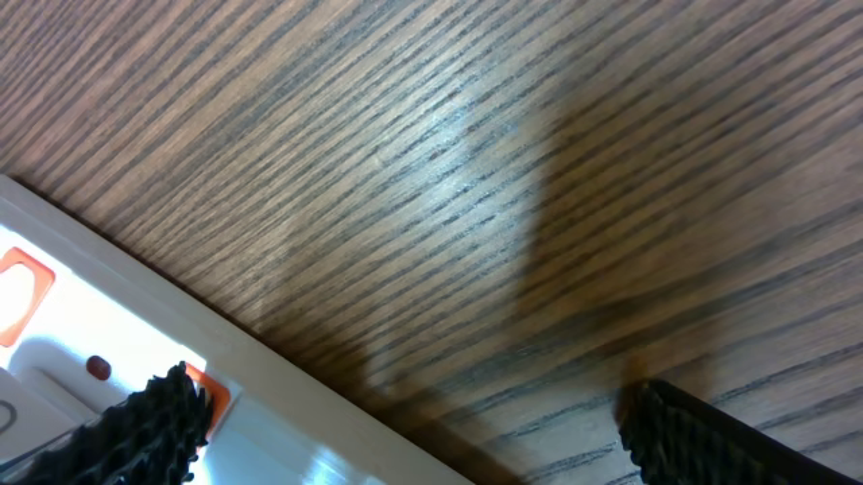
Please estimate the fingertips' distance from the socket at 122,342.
Around 75 mm, I'd say.
